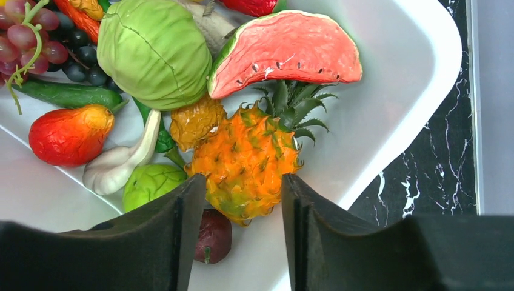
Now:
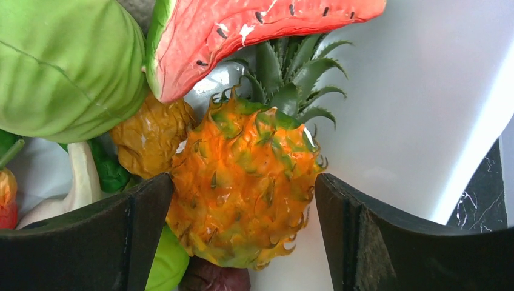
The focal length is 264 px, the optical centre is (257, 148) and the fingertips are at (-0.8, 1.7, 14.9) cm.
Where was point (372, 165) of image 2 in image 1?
[332, 177]
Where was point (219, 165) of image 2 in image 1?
[238, 140]
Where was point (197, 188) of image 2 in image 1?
[221, 151]
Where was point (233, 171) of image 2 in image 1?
[245, 145]
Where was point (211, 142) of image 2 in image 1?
[236, 127]
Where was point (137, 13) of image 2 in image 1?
[211, 49]
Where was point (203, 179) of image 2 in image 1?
[226, 146]
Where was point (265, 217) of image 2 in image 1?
[257, 179]
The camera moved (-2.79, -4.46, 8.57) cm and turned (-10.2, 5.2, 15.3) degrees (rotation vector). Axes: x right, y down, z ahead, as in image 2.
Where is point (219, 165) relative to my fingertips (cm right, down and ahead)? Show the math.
In image 1: (238, 140)
Lens distortion: small
Without the rotation = (238, 140) rotated by (10.2, -5.2, -15.3) degrees = (205, 101)
Shift in y = 101 − 165 = -64 px
Pixels from centre = 101 − 148 = -47 px
Depth = (focal length × move down − pixels from centre × move ahead) / shift = (264 × (-4.46) − (-47) × 8.57) / (-64) = (-1177.44 − (-402.79)) / (-64) = -774.65 / (-64) = 12.1 cm
Right of the camera = (x − centre x) × depth / focal length = (219 − 257) × 12.1 / 264 = -1.7 cm
Down from the camera = (y − centre y) × depth / focal length = (165 − 148) × 12.1 / 264 = 0.8 cm
Offset = (right, down, depth) − fingertips = (-1.7, 0.8, 12.1) − (-0.8, 1.7, 14.9) = (-0.9, -0.9, -2.8) cm
Would the fingertips close on that exact spot? no
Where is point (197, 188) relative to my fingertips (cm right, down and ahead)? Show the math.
In image 1: (221, 151)
Lens distortion: small
Without the rotation = (221, 151) rotated by (10.2, -5.2, -15.3) degrees = (192, 117)
Shift in y = 117 − 188 = -71 px
Pixels from centre = 117 − 148 = -31 px
Depth = (focal length × move down − pixels from centre × move ahead) / shift = (264 × (-4.46) − (-31) × 8.57) / (-71) = (-1177.44 − (-265.67)) / (-71) = -911.77 / (-71) = 12.8 cm
Right of the camera = (x − centre x) × depth / focal length = (197 − 257) × 12.8 / 264 = -2.9 cm
Down from the camera = (y − centre y) × depth / focal length = (188 − 148) × 12.8 / 264 = 1.9 cm
Offset = (right, down, depth) − fingertips = (-2.9, 1.9, 12.8) − (-0.8, 1.7, 14.9) = (-2.1, 0.2, -2.1) cm
Would the fingertips close on that exact spot? maybe
